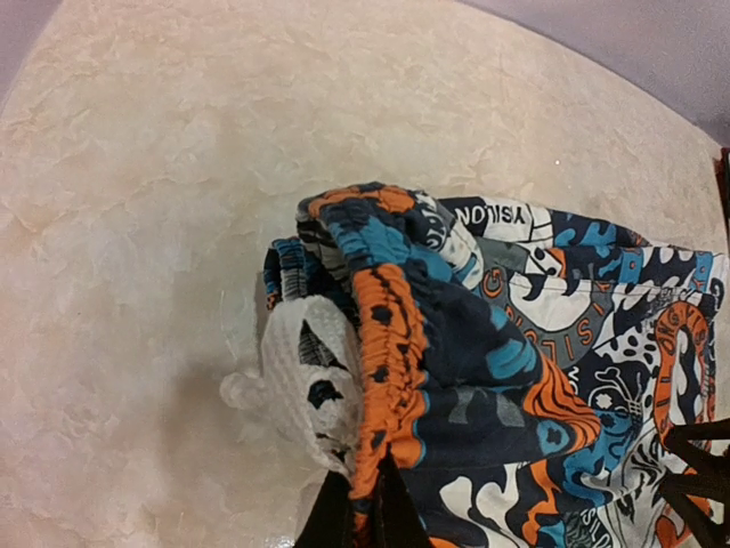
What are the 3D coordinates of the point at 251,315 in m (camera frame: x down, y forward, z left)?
(0.028, 0.221, 0.065)

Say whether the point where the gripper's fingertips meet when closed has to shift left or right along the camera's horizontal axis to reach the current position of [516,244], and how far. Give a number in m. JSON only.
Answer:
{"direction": "right", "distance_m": 0.108}

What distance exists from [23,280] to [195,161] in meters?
0.144

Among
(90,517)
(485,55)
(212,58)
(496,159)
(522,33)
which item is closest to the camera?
(90,517)

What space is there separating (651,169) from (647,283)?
16.8cm

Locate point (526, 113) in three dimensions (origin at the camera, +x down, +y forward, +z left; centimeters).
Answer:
(-14.0, 31.1, -14.8)

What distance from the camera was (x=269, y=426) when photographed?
210mm

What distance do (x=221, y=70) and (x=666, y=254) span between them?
0.389 metres

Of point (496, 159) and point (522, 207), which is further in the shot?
point (496, 159)

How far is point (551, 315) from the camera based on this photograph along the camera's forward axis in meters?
0.256

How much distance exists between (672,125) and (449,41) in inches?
14.20

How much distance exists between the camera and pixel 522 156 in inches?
11.71

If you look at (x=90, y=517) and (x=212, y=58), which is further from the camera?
(x=212, y=58)

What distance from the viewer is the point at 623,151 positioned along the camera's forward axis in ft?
1.120

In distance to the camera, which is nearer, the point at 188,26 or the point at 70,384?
the point at 70,384

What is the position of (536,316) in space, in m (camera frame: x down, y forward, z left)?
(0.034, 0.251, -0.121)

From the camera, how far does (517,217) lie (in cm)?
26.1

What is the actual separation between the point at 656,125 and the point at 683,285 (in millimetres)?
242

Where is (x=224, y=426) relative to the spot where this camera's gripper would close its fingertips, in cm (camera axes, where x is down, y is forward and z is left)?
(3.9, 11.0, 8.0)

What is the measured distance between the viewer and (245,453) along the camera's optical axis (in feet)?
0.665

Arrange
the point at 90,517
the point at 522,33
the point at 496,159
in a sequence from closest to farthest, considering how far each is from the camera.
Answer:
the point at 90,517 < the point at 496,159 < the point at 522,33

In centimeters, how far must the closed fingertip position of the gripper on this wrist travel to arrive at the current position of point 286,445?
13.5

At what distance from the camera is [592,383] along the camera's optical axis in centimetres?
25.5

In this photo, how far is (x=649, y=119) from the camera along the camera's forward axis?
37.6 cm

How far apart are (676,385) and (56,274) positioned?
0.497 metres

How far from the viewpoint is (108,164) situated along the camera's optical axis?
0.216 metres

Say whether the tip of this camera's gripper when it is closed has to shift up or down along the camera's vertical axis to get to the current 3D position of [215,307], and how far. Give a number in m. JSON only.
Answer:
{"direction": "up", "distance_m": 0.029}
